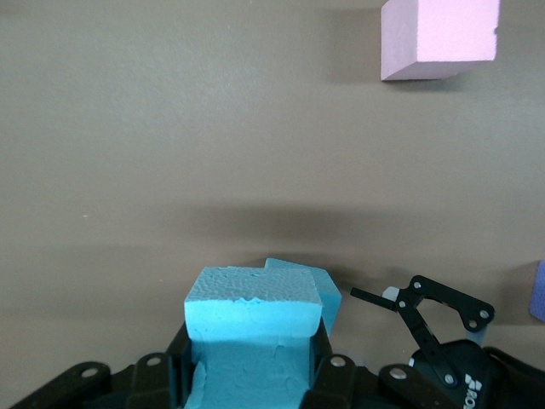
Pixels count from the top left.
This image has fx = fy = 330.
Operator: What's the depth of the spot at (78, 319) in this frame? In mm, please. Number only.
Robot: 303
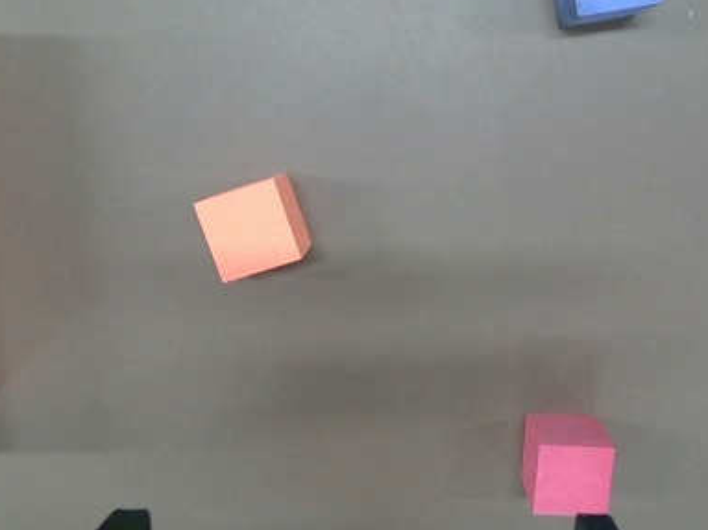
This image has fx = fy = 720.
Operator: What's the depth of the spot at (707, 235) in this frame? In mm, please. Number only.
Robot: 546
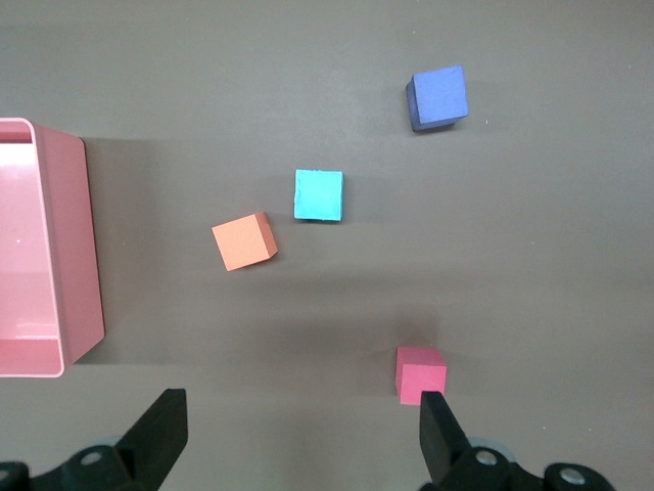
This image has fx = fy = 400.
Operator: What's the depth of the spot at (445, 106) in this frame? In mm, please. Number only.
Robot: 470
